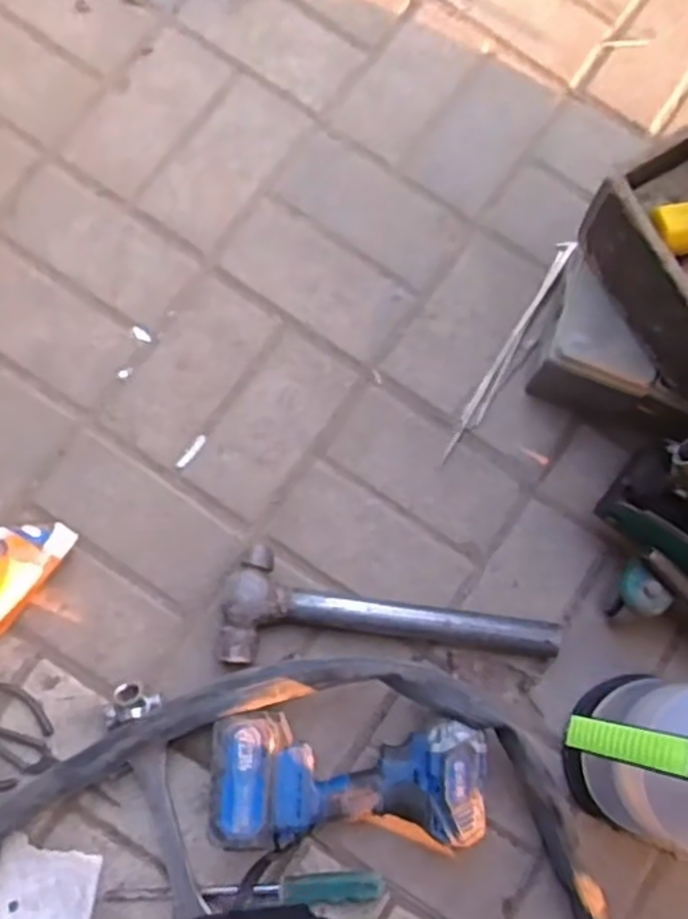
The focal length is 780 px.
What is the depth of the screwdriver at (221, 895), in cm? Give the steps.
Opposite edges: (102, 895), (387, 888)
Real size parallel to the image plane ≈ 25.5 cm
Apparent size = √((387 - 102)² + (895 - 888)²) = 285 px
Distance = focal length · real size / apparent size = 780 · 25.5 / 285 = 69.8 cm
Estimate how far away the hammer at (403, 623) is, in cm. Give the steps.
Opposite edges: (218, 641), (561, 631)
Real size parallel to the image plane ≈ 32.8 cm
Apparent size = √((561 - 218)² + (641 - 631)²) = 343 px
Distance = focal length · real size / apparent size = 780 · 32.8 / 343 = 74.6 cm
